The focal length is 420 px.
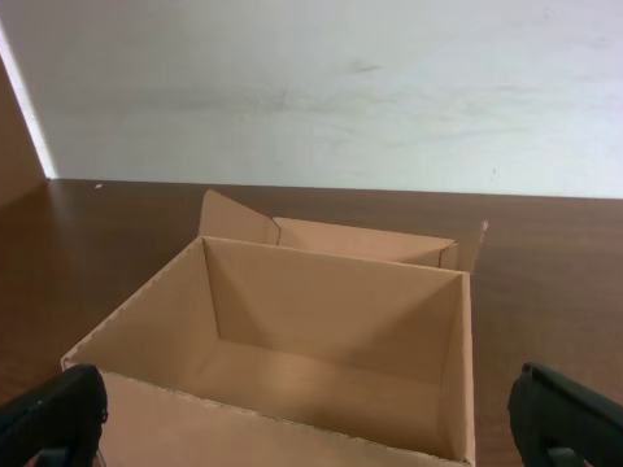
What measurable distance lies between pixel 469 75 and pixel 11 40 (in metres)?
0.648

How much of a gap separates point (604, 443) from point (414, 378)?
263 millimetres

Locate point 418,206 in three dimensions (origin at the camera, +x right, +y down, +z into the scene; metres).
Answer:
(0.145, -0.036, 0.569)

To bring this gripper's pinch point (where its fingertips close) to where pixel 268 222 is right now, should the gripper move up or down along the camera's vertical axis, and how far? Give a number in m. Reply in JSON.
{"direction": "up", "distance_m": 0.045}

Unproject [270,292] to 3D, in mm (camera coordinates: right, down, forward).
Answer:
(-32, 46, 327)

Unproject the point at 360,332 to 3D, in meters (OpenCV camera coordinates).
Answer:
(0.037, 0.074, 0.315)

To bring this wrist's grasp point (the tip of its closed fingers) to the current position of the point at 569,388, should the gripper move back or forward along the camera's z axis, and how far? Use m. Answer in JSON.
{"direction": "back", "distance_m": 0.019}

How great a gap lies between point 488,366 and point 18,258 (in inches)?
20.51

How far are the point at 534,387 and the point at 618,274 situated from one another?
422 millimetres

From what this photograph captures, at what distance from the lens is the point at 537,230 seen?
0.501m

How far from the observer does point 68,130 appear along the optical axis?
66.9 centimetres

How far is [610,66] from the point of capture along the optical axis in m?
0.500

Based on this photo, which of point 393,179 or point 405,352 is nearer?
point 405,352

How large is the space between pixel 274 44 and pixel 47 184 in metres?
0.454

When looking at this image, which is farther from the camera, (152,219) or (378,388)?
(152,219)

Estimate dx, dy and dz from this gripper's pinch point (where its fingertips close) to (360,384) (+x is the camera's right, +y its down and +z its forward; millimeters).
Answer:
(36, 78, 217)

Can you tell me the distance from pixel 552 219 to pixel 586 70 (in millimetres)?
186

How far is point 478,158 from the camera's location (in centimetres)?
58.3

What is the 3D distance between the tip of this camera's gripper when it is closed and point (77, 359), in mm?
188

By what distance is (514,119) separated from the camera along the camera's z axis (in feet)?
1.803

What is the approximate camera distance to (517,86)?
1.734 feet

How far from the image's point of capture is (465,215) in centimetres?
54.0

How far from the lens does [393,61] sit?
21.24 inches

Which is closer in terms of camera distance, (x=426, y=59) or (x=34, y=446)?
(x=34, y=446)

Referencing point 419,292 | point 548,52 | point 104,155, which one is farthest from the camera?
point 104,155

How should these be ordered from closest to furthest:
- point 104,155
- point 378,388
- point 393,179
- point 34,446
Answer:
point 34,446
point 378,388
point 393,179
point 104,155

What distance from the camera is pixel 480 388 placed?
0.304 m
